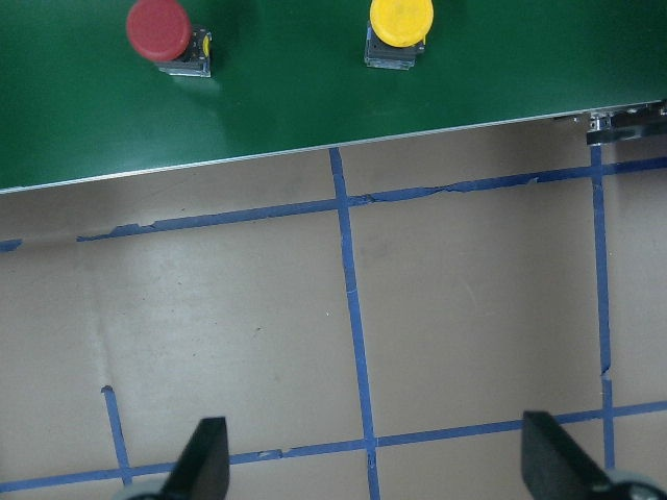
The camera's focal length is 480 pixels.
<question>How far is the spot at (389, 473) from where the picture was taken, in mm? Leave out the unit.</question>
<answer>486</answer>
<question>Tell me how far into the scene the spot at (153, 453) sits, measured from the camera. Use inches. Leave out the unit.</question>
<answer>18.8</answer>
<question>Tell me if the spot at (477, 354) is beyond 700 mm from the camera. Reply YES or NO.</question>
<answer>NO</answer>
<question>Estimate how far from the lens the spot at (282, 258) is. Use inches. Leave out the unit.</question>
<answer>17.9</answer>
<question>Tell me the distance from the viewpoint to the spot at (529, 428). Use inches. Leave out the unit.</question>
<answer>5.4</answer>
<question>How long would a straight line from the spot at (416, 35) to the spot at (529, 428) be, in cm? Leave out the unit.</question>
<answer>27.0</answer>
